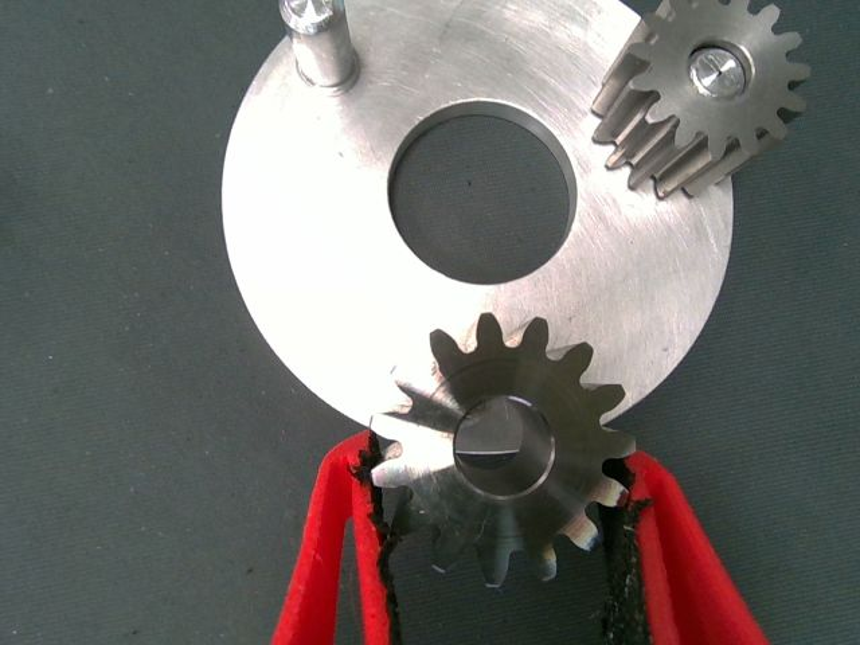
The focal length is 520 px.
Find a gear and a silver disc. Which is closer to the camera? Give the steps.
Gear: at (500, 509), depth ≈ 7.9 cm
Silver disc: at (344, 303), depth ≈ 13.2 cm
Compare the depths: 7.9 < 13.2
Answer: gear
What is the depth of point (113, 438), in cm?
13.1
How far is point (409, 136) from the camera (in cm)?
13.7
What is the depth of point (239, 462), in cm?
13.2
